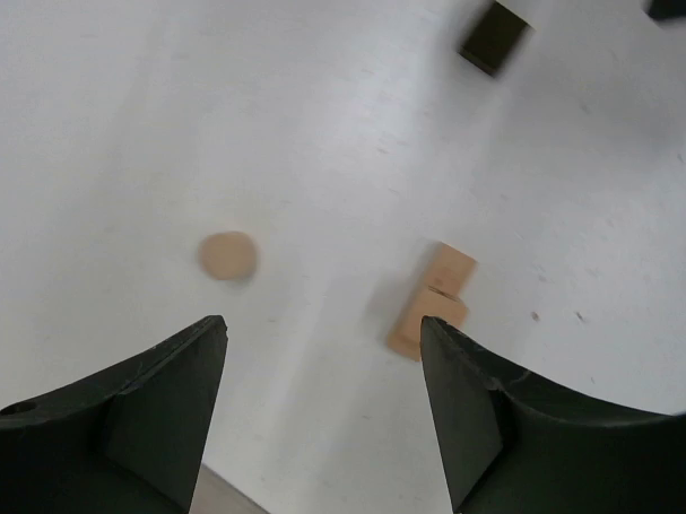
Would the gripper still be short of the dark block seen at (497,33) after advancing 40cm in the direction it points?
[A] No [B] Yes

[A]

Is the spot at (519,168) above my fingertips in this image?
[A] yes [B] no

[A]

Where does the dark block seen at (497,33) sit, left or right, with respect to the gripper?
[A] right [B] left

[A]

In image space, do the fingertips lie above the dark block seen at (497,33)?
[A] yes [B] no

[B]

